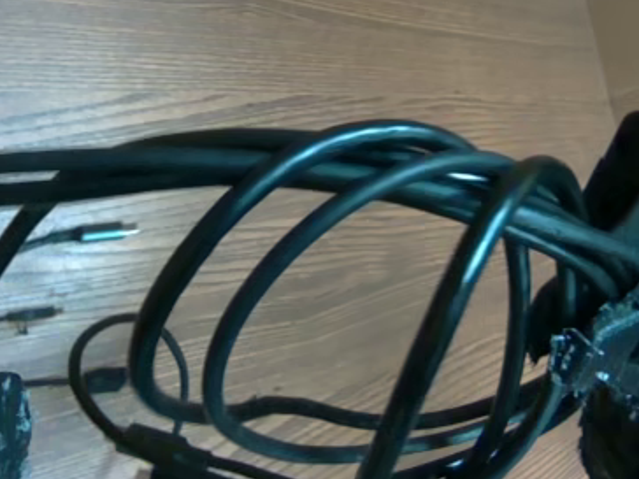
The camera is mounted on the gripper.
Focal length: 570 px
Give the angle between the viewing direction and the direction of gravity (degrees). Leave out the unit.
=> 36
